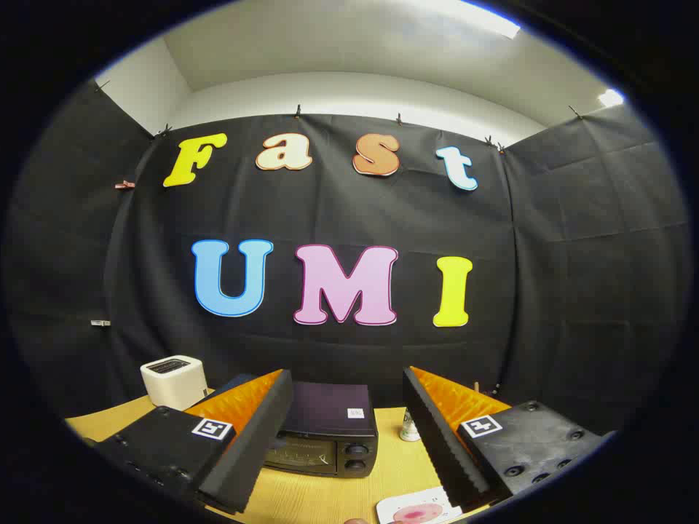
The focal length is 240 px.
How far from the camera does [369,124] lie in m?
1.032

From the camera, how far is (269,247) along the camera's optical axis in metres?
0.828

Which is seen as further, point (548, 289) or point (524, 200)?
point (524, 200)

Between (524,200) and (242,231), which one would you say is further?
(524,200)

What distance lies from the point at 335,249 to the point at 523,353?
0.983 m

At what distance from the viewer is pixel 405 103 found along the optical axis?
119.7 cm

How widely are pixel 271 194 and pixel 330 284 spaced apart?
466 mm

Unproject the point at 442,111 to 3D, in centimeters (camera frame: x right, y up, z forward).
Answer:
(62.6, 118.6, 122.3)

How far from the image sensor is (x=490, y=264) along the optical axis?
91.6 cm

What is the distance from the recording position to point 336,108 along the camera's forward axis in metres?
1.111

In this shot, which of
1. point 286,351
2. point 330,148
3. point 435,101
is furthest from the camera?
point 435,101

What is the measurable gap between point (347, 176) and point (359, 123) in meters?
0.418

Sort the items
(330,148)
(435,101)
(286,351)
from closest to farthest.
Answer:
(286,351)
(330,148)
(435,101)

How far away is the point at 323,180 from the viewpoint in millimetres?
915

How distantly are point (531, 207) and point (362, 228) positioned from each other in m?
0.894

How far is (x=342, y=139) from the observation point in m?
0.987

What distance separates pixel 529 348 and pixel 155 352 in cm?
158.4

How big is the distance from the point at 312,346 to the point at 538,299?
98.6 cm

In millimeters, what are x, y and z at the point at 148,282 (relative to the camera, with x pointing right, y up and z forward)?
(-832, -86, 722)

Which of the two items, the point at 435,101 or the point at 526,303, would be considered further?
the point at 435,101

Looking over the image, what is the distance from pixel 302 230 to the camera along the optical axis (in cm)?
85.7

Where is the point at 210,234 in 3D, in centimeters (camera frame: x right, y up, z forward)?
(-53.6, 12.7, 81.1)

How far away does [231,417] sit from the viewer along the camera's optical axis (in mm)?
73
